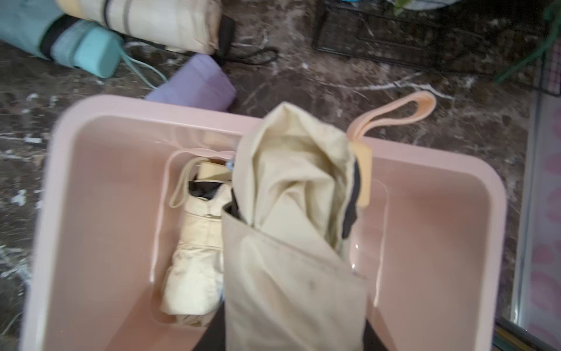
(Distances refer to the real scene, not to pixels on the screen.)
The segment joining point (46, 96) and point (181, 259) has a length of 26.6cm.
The segment joining point (256, 55) and point (480, 218) has a length of 28.3cm.
The segment joining point (392, 255) and point (229, 108) has a length of 25.7cm.
Between point (256, 55) and point (181, 259), the one closer to the camera is point (181, 259).
In this image, the depth of point (346, 62) is roughly 27.7cm.
